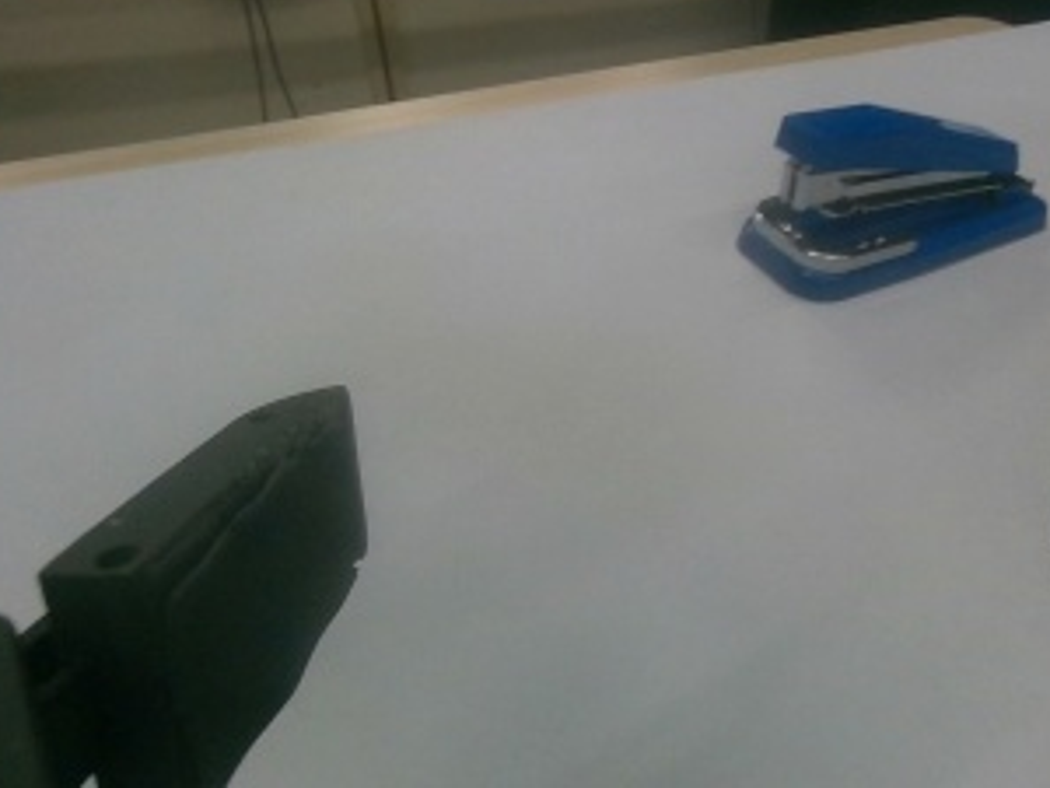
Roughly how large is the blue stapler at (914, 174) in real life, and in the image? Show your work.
Real span ≈ 11.4 cm
Opposite edges: (742, 232), (1008, 143)
Span in the image = √((1008 − 742)² + (232 − 143)²) = 280 px
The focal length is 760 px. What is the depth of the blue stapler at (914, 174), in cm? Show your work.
Depth = focal length × real span ÷ span in the image = 760 × 11.4 ÷ 280 = 30.9 cm
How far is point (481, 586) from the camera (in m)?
0.184
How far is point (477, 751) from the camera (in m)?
0.154
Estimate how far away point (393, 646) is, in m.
0.172
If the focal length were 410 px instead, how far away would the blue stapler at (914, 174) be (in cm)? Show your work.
Depth = focal length × real span ÷ span in the image = 410 × 11.4 ÷ 280 = 16.7 cm
